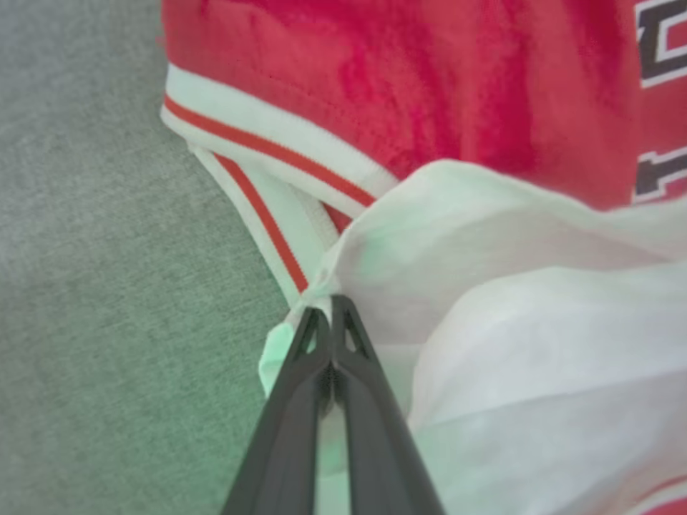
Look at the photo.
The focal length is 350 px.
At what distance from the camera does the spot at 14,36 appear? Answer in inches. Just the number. 4.8
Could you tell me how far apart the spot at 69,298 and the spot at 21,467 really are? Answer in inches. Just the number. 2.9
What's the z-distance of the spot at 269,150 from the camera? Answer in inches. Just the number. 4.5
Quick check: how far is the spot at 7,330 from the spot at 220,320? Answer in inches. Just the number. 3.4
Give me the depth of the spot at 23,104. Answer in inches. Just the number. 4.8
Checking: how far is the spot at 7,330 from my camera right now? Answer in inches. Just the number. 4.9
